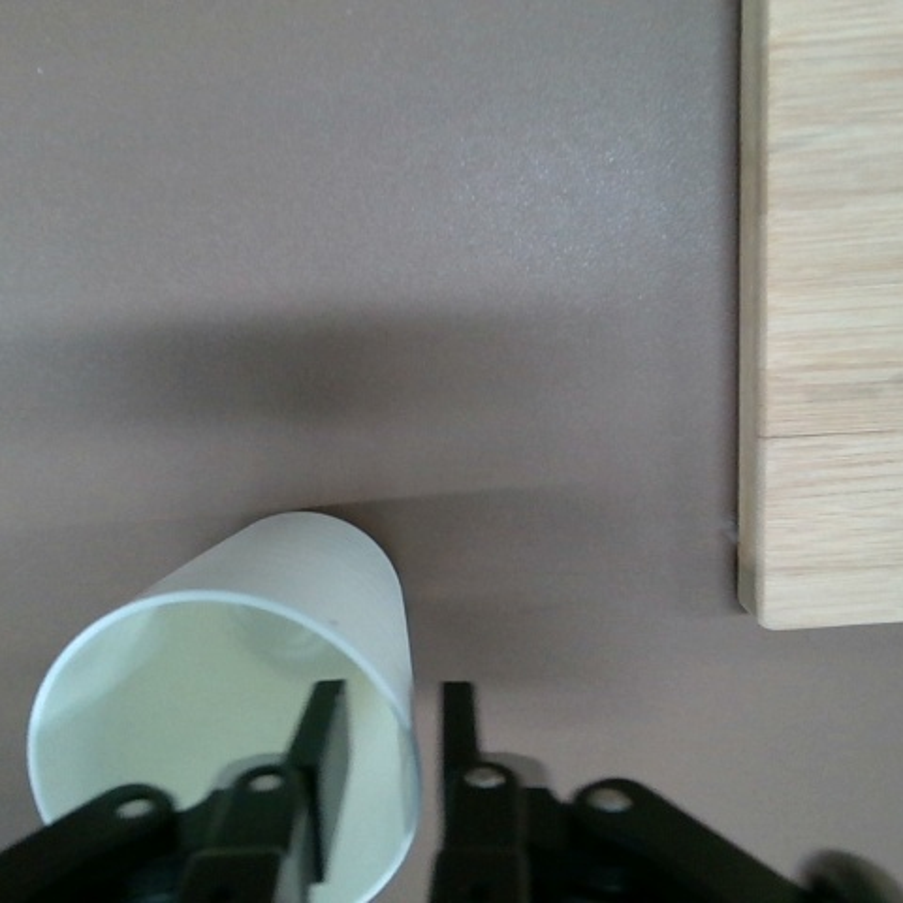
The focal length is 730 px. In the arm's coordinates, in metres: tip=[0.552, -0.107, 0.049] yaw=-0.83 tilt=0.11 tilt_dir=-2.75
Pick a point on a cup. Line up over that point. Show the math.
Cup: at (239, 706)
Going straight down, the gripper lands at: (408, 617)
Gap right in the image ~ -0.045 m
Gap up in the image ~ -0.015 m
Image right, in the arm's axes = (cos(yaw), sin(yaw)) = (cos(-0.83), sin(-0.83)) = (0.675, -0.738)
Image up, in the arm's axes = (-sin(yaw), cos(yaw)) = (0.738, 0.675)
Move = gap right * image right + gap up * image up = -0.045 * (0.675, -0.738) + (-0.015) * (0.738, 0.675) = (-0.041, 0.023) m
New position = tip + move = (0.552, -0.107) + (-0.041, 0.023) = (0.511, -0.084) m
Length of the move = sqrt((-0.041)**2 + 0.023**2) = 0.047 m
Already lined up (within 0.02 m)? 0.047 >= 0.02, so no
